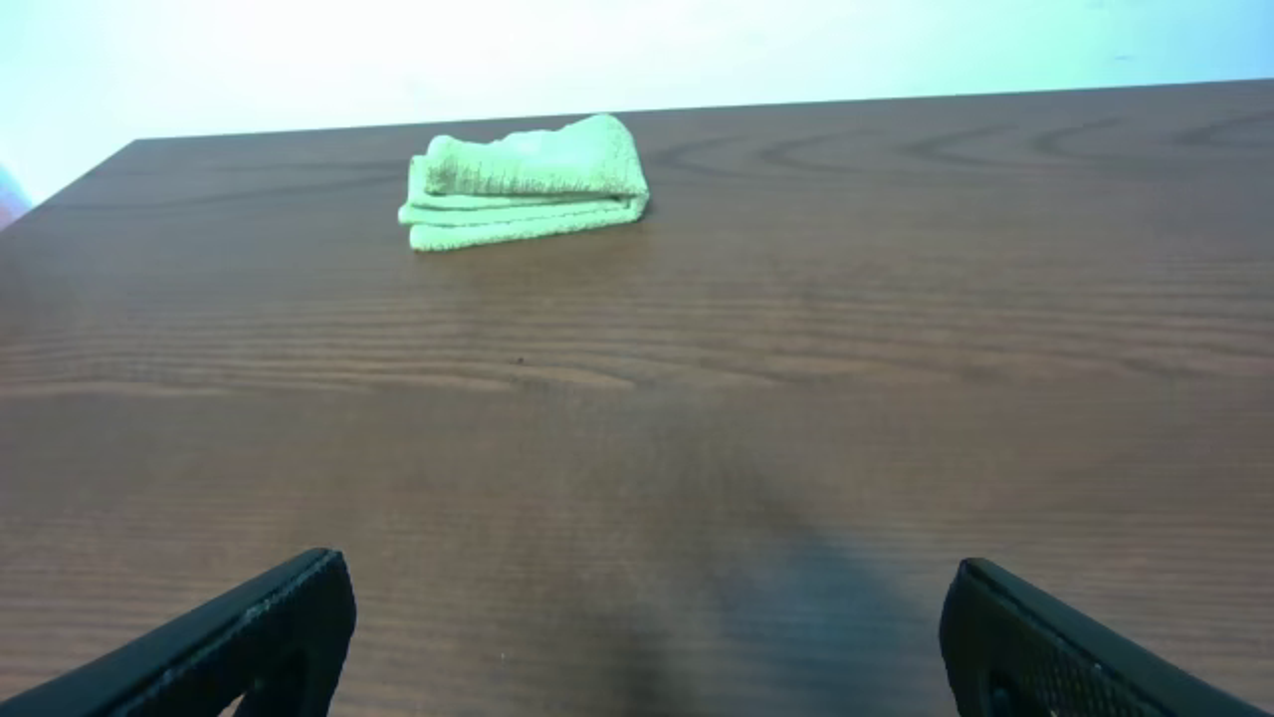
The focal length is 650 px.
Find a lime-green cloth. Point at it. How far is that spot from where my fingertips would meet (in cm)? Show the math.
Where the fingertips would meet: pixel (635, 588), depth ≈ 9.5 cm
Lime-green cloth: pixel (532, 186), depth ≈ 42.0 cm
Forward = object depth - fingertip depth = 42.0 - 9.5 = 32.5 cm
Right of the fingertips ≈ -7.0 cm
Down from the fingertips ≈ -14.6 cm
Straight-line distance = √(forward² + right² + down²) = √(32.5² + (-7.0)² + (-14.6)²) = 36.3 cm
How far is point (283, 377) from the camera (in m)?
0.35
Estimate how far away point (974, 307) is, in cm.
35.1
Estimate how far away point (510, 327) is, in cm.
36.6
